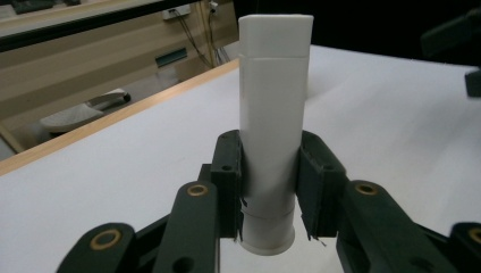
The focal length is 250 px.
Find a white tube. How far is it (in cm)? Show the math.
Pixel: (272, 114)
Edge pixels: (239, 135), (301, 135)
Apparent span = 301 - 239 = 62 px
Real span ≈ 2.2 cm
Depth = focal length * real span / apparent span = 250 * 2.2 / 62 = 8.9 cm
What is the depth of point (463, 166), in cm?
23.8
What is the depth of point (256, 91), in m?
0.081
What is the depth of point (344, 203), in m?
0.071
